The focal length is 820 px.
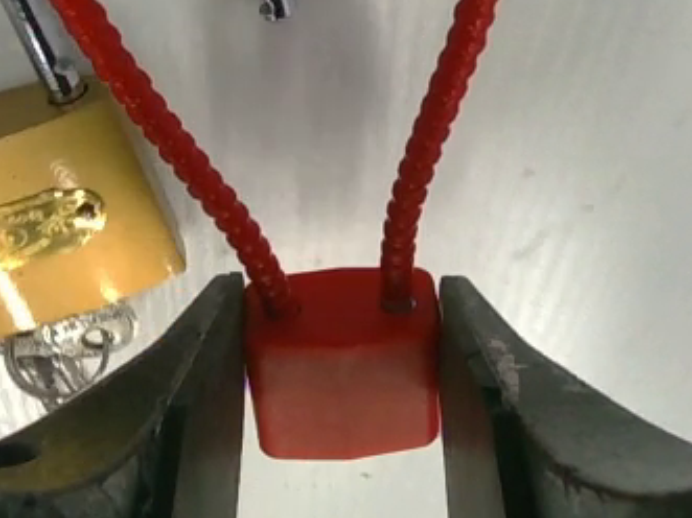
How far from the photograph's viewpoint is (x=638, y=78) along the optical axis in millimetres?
166

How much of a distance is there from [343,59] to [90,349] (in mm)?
87

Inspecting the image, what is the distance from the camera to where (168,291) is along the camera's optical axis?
18.8 cm

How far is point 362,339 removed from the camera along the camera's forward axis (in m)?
0.14

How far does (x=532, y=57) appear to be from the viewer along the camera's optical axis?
159 mm

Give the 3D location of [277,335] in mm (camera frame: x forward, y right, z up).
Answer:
(136, -11, -12)

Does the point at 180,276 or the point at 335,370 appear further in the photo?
the point at 180,276

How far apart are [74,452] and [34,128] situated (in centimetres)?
7.8

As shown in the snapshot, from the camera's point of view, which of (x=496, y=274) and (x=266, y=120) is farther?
(x=496, y=274)

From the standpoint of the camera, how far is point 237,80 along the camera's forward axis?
6.00 inches

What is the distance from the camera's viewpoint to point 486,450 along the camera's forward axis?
0.09 metres

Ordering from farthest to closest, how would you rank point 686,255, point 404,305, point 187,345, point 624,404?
1. point 624,404
2. point 686,255
3. point 404,305
4. point 187,345

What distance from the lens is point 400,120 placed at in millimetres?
165

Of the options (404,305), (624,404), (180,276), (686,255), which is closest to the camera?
(404,305)

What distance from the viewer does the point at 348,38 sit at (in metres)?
0.15

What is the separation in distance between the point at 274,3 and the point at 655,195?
0.343 ft

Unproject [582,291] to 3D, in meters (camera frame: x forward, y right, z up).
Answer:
(0.210, 0.061, -0.008)

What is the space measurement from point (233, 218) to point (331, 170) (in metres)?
0.05

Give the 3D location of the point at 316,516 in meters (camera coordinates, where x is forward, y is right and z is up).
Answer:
(0.267, -0.009, -0.081)

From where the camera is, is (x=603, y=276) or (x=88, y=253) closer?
(x=88, y=253)

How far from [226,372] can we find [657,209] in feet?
0.40

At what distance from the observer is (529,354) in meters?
0.10

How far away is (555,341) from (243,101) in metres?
0.12
